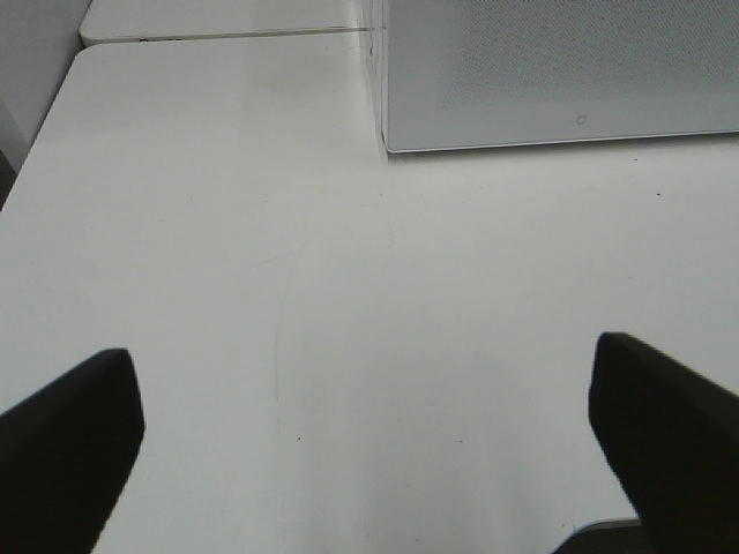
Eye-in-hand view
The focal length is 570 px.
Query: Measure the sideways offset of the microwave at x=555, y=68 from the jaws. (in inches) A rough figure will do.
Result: 6 to the right
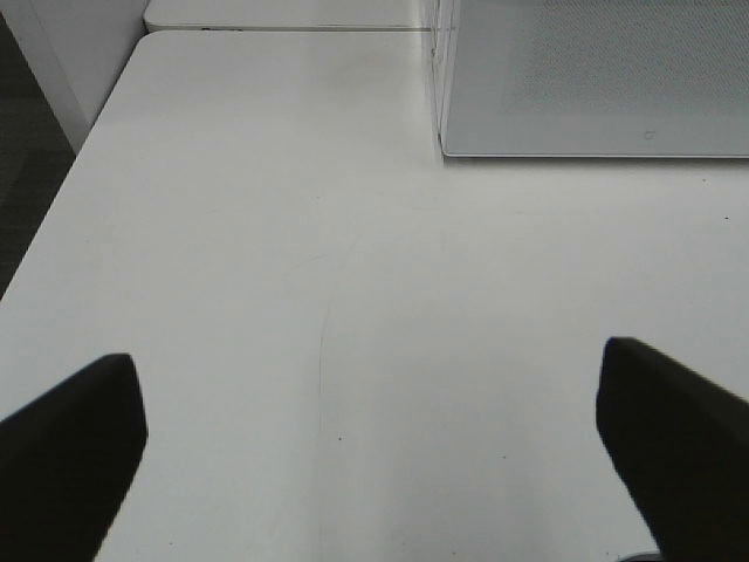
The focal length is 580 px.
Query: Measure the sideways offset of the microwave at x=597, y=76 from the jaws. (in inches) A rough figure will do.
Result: 7 to the right
